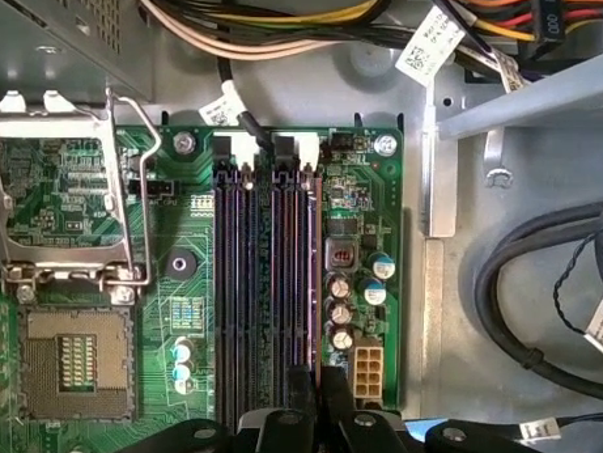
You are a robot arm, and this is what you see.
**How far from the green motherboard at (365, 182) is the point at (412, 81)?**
That's roughly 44 mm.

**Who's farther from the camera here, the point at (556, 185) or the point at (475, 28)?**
The point at (556, 185), by depth.

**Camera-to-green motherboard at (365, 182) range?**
I'd say 187 mm.

